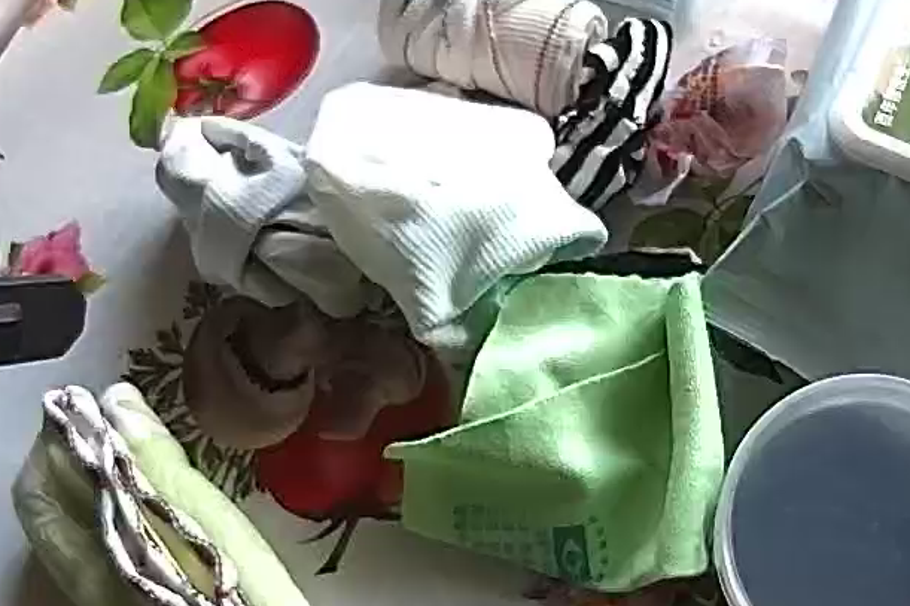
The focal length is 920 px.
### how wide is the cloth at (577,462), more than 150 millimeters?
No.

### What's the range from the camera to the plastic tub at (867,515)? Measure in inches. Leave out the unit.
7.4

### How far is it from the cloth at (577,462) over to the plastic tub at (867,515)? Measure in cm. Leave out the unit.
7.8

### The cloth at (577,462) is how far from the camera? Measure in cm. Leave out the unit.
23.7

